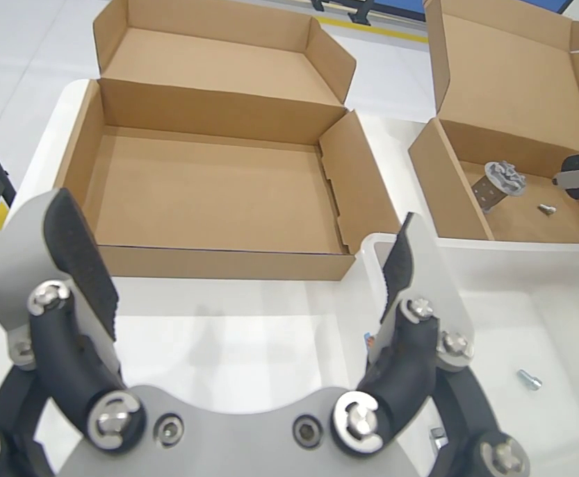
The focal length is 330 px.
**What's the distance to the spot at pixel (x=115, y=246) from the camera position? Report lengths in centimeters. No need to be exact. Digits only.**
25

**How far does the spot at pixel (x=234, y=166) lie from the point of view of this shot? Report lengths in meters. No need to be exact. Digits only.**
0.42

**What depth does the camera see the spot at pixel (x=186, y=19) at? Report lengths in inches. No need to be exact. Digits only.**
19

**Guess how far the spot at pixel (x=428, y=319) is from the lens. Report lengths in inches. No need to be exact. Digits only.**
3

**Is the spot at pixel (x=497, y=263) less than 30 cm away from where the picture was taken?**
no

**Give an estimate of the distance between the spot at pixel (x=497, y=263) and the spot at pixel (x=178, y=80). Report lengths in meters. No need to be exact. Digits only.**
0.41

